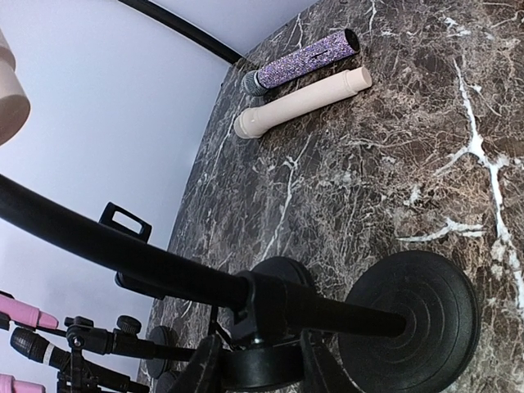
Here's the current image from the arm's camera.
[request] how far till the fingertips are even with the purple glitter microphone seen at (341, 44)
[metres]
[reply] roughly 0.303 metres
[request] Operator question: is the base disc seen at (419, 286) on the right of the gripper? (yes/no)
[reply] yes
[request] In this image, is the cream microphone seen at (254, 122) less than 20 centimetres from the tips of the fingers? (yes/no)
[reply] no
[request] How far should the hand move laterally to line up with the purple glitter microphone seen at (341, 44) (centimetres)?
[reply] 10.5 centimetres to the right
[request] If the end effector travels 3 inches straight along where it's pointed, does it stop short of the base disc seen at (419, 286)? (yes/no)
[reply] no
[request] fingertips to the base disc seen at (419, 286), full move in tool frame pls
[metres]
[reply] 0.107 metres to the right / 0.032 metres down / 0.060 metres forward
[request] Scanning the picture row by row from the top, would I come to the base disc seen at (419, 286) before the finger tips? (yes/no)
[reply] yes
